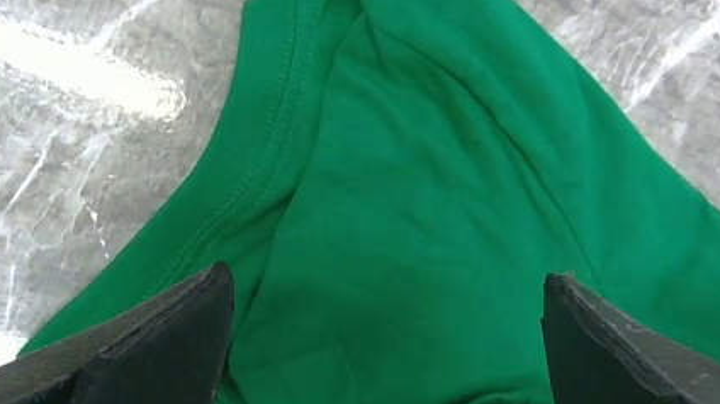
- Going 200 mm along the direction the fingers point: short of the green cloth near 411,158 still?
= No.
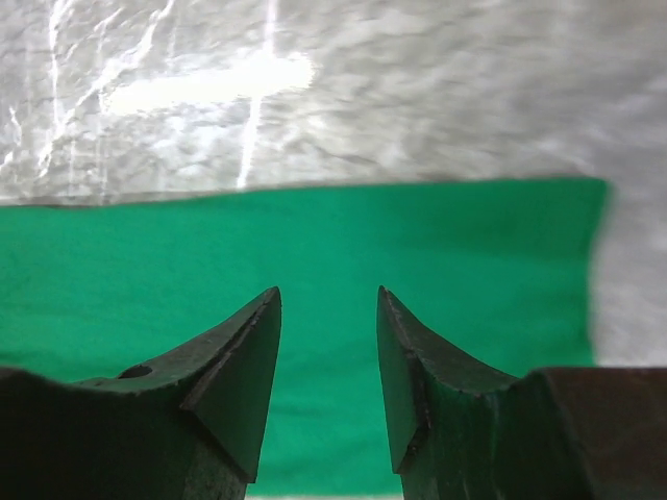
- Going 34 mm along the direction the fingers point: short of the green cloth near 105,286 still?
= Yes.
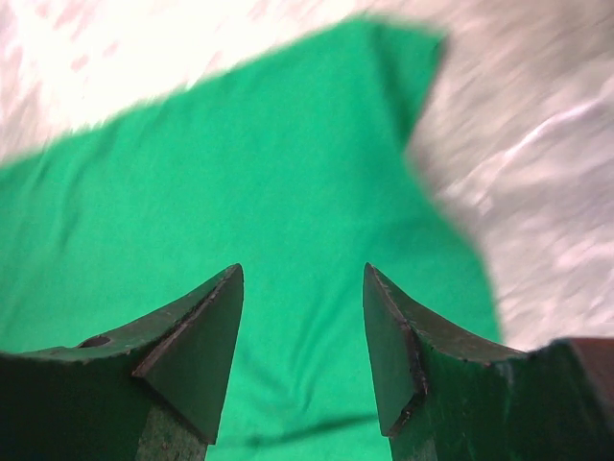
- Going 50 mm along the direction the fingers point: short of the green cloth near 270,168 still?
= Yes.
